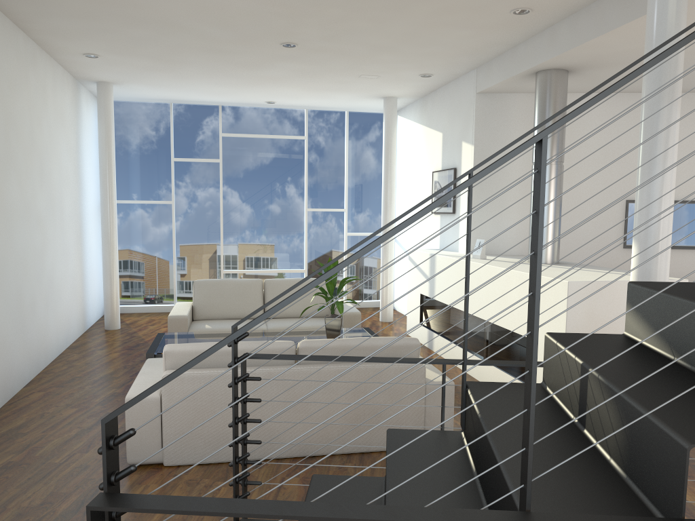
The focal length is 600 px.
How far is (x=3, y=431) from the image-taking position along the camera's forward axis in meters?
3.24

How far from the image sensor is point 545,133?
3.11 ft

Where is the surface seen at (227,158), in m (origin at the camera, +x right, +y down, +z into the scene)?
(-1.42, -1.39, 7.07)

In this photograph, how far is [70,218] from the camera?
5.39 meters

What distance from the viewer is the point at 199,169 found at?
702 cm

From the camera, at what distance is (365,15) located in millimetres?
3716

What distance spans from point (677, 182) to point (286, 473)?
13.5 feet

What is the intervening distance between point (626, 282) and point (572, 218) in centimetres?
193

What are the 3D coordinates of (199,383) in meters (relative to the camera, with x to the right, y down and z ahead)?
(-0.69, 0.50, 2.80)

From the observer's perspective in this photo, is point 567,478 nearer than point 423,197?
Yes

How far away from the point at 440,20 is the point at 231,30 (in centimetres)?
139

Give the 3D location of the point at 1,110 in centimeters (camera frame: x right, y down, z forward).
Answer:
(-213, -102, 369)

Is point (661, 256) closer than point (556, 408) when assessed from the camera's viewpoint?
No

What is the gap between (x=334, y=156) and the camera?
7.33 m

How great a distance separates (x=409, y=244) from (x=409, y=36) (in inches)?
118

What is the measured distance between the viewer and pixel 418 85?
5727 mm

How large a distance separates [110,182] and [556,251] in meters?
4.17

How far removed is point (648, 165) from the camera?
8.13ft

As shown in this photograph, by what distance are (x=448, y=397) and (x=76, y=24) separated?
11.0 feet

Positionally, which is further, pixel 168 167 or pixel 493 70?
pixel 168 167

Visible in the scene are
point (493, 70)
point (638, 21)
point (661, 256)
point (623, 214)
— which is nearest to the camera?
point (661, 256)

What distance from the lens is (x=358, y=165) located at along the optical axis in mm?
7410

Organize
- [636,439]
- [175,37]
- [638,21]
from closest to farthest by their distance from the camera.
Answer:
[636,439], [638,21], [175,37]
